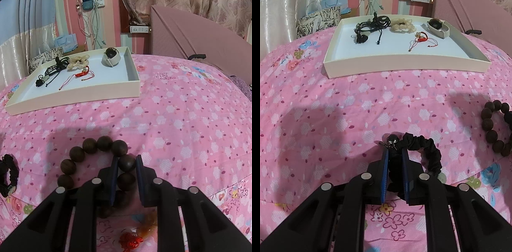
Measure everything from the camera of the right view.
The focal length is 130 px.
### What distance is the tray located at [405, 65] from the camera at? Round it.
0.19 meters.

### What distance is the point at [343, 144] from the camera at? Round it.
0.14 meters.

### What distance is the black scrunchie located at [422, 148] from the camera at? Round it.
0.13 meters.

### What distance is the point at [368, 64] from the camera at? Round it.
0.17 meters.

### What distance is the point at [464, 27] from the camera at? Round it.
0.64 meters.

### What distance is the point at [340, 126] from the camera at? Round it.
0.15 meters.

